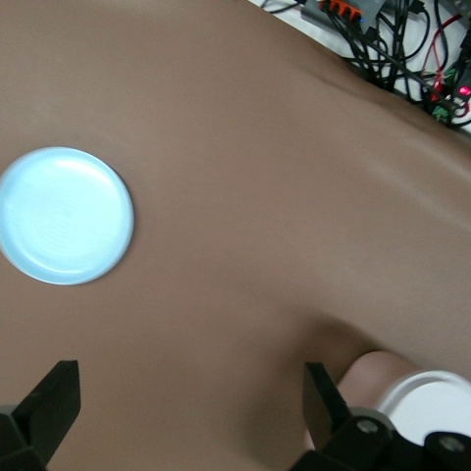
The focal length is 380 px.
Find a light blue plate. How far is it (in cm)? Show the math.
Position in the image: (60, 206)
Edge pixels: (61, 147), (61, 284)
Size in pixels = 284 - 147 = 137 px
Actual size ≈ 18.6 cm
Distance = focal length * actual size / size in pixels = 380 * 18.6 / 137 = 51.6 cm
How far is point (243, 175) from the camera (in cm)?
54.5
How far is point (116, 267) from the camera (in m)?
0.543
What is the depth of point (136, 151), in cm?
53.2
